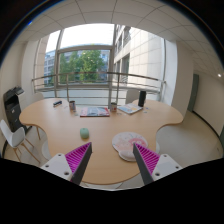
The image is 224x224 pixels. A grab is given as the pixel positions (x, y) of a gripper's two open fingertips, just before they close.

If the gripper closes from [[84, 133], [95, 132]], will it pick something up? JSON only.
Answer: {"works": false, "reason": "finger_hits_object"}

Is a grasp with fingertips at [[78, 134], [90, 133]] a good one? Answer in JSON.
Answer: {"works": true}

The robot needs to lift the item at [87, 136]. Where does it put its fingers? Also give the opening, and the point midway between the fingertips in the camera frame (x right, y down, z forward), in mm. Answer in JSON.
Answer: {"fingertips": [[78, 134], [90, 133]], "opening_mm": 78, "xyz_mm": [-182, 145, 546]}

